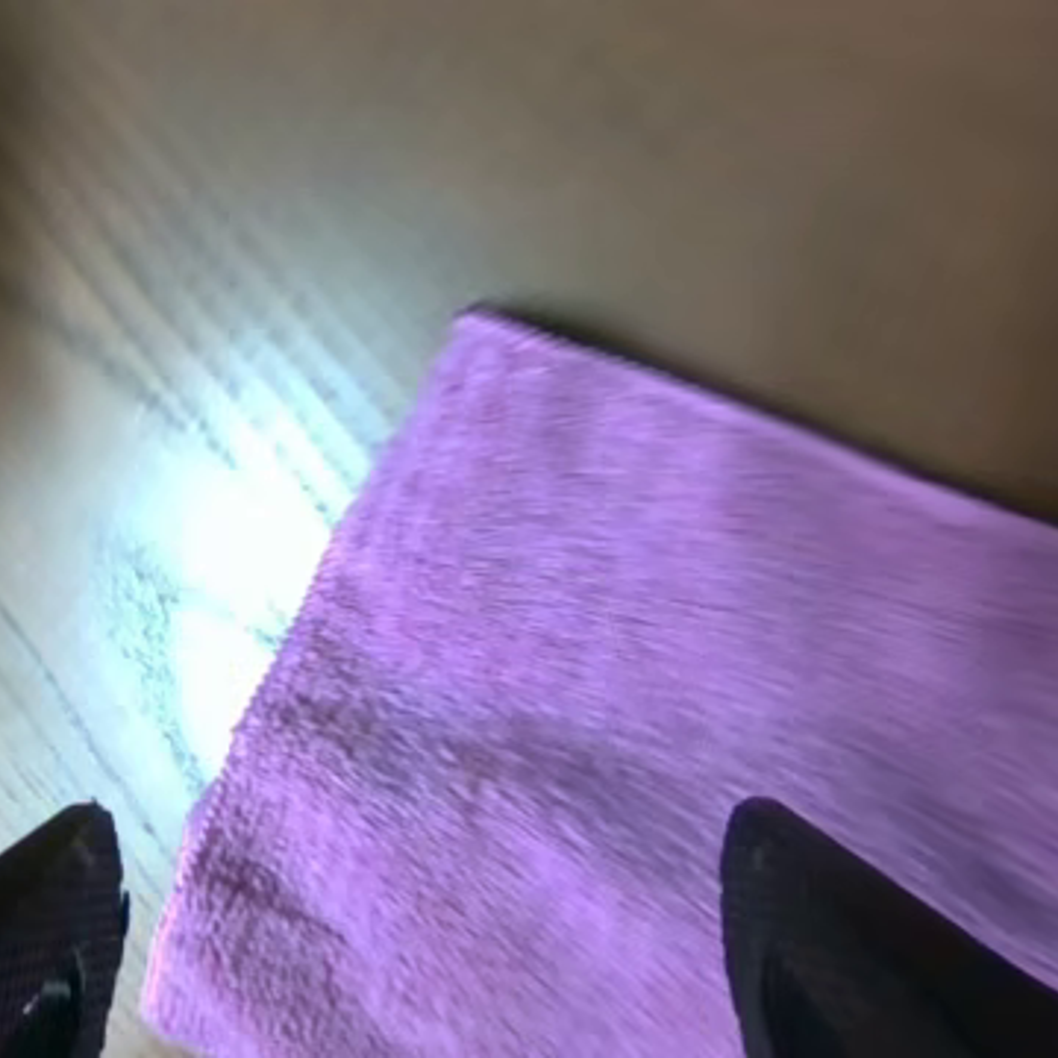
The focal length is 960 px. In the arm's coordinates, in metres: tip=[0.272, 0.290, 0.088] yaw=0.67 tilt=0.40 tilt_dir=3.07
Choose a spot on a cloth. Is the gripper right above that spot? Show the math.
Cloth: pixel (656, 615)
Where the gripper would land: (561, 621)
Gap right in the image ≈ 0.019 m
Gap up in the image ≈ 0.003 m
Image right, in the arm's axes = (cos(yaw), sin(yaw)) = (cos(0.67), sin(0.67)) = (0.784, 0.621)
Image up, in the arm's axes = (-sin(yaw), cos(yaw)) = (-0.621, 0.784)
Move = gap right × image right + gap up × image up = 0.019 × (0.784, 0.621) + 0.003 × (-0.621, 0.784) = (0.013, 0.014) m
New position = tip + move = (0.272, 0.290) + (0.013, 0.014) = (0.285, 0.304) m
Length of the move = √(0.013² + 0.014²) = 0.019 m
Lined up (within 0.02 m)? 0.019 < 0.02, so yes
